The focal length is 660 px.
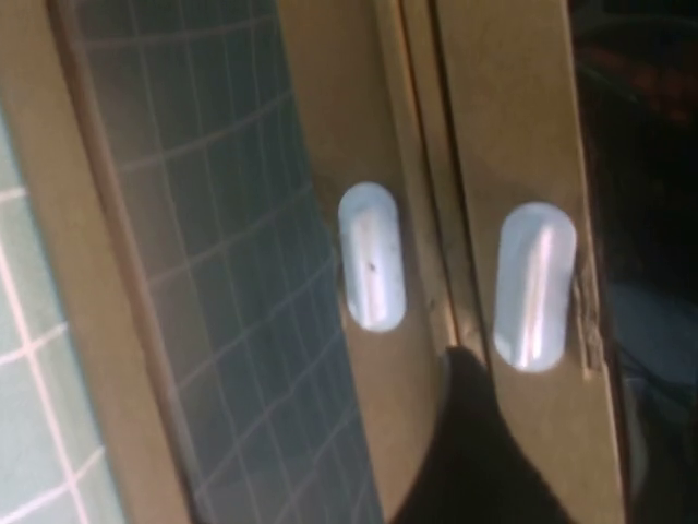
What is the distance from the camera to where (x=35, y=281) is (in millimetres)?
240

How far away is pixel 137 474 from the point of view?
255 millimetres

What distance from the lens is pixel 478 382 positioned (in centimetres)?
10.1

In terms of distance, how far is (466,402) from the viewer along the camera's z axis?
0.308 feet

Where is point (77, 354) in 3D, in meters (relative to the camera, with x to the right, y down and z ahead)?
(-0.100, 0.032, 0.253)

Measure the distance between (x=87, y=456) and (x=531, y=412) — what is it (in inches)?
7.25

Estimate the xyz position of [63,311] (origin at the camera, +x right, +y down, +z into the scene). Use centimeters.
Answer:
(-10.3, 1.6, 24.8)

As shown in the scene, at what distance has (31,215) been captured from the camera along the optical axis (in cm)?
23.9

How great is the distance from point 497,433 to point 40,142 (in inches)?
7.76

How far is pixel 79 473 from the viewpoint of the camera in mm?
253

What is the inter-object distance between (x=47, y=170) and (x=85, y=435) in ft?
0.336

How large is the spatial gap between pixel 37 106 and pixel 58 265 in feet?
0.183

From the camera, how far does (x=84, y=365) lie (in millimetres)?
251

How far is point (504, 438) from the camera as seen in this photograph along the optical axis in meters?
0.083

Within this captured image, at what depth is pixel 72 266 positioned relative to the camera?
23.7 cm

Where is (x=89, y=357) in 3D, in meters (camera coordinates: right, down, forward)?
(-0.094, 0.033, 0.248)
